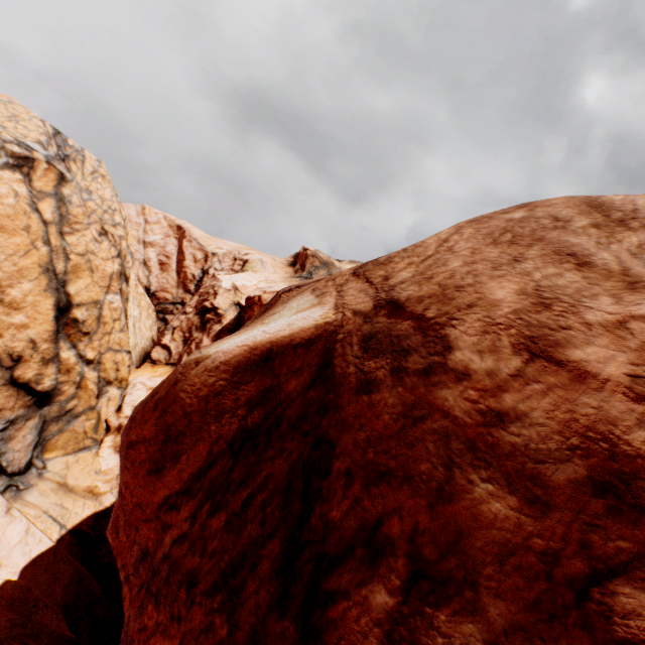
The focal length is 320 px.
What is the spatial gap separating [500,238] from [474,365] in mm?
1930

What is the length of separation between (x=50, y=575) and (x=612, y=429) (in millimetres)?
15464

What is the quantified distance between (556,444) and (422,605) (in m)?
1.25

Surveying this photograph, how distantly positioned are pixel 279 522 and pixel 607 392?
2.56m

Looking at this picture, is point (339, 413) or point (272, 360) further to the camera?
point (272, 360)

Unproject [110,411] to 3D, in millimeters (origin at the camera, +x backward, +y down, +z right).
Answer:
(-22125, 6119, -14554)

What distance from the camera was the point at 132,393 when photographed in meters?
23.5

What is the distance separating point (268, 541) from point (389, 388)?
171 centimetres

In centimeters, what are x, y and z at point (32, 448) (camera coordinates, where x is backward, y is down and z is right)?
(-1836, 720, -1649)

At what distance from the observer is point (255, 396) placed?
3.37 metres

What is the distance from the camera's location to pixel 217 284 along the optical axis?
30.2m

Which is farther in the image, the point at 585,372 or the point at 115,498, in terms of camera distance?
the point at 115,498

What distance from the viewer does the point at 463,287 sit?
2.67m

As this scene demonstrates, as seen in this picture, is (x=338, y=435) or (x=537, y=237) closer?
(x=338, y=435)

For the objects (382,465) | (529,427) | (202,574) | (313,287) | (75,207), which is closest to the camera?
(529,427)

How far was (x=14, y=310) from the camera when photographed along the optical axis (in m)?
16.2

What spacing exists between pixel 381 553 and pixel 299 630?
822 millimetres

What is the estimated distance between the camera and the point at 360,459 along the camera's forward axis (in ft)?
7.79

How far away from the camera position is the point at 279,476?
2961 mm

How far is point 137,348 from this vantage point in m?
30.8

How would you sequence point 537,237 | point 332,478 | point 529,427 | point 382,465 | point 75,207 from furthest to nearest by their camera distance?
1. point 75,207
2. point 537,237
3. point 332,478
4. point 382,465
5. point 529,427

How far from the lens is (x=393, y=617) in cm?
199

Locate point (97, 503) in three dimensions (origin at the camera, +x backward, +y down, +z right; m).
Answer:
(-19.25, 10.80, -13.44)
